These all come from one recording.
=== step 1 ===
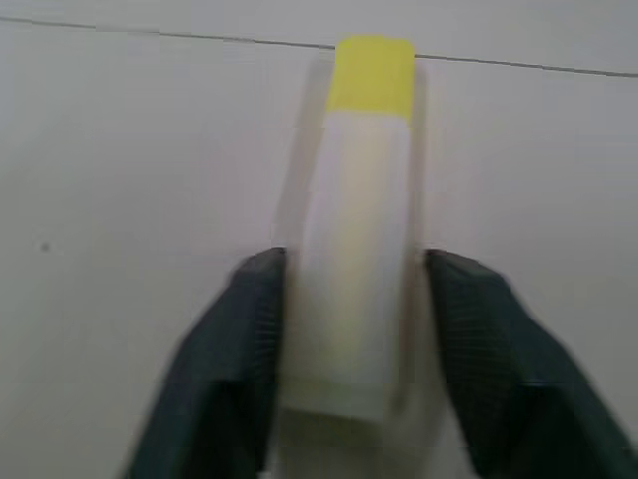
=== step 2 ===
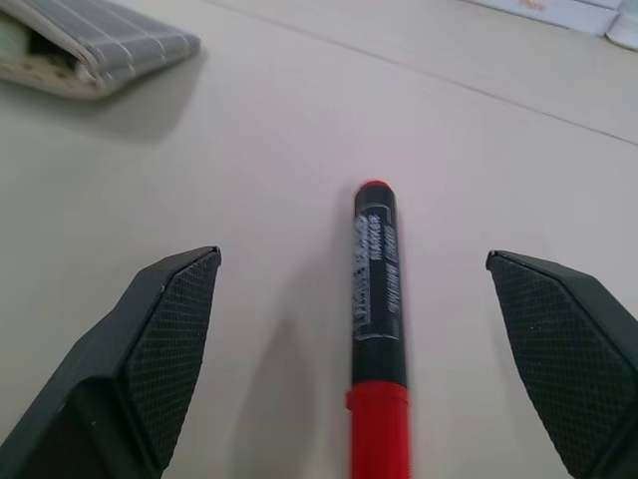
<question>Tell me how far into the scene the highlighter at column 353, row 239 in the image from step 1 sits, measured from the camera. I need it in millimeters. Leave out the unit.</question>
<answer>94</answer>
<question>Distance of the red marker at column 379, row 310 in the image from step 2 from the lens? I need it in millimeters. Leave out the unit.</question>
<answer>129</answer>
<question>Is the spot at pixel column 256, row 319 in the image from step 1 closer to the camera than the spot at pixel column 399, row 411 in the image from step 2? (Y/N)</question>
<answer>Y.</answer>
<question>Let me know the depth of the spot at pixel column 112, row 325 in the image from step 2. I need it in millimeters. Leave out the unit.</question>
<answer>63</answer>
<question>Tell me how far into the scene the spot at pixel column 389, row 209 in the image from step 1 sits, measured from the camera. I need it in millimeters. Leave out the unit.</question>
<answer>98</answer>
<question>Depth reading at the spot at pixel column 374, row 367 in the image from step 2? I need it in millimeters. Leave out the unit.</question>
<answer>116</answer>
